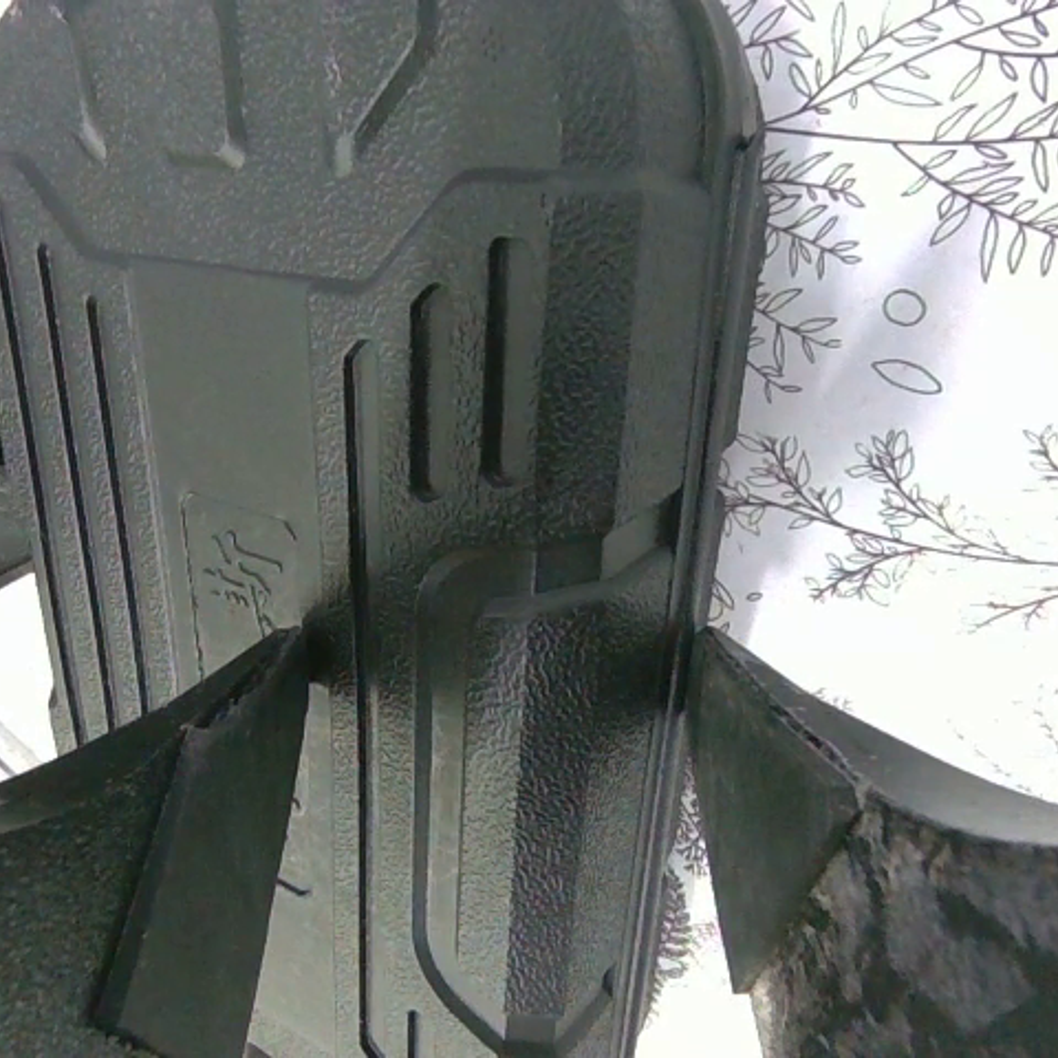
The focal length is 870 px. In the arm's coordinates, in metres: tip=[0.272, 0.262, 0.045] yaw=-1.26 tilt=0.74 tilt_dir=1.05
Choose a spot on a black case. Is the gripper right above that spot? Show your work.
Black case: at (369, 292)
Where the gripper would land: (497, 646)
Gap right in the image ≈ -0.007 m
Gap up in the image ≈ 0.061 m
Image right, in the arm's axes = (cos(yaw), sin(yaw)) = (cos(-1.26), sin(-1.26)) = (0.306, -0.952)
Image up, in the arm's axes = (-sin(yaw), cos(yaw)) = (0.952, 0.306)
Move = gap right × image right + gap up × image up = -0.007 × (0.306, -0.952) + 0.061 × (0.952, 0.306) = (0.056, 0.025) m
Target = tip + move = (0.272, 0.262) + (0.056, 0.025) = (0.328, 0.287) m
Length of the move = √(0.056² + 0.025²) = 0.061 m
Lined up (within 0.02 m)? 0.061 ≥ 0.02, so no
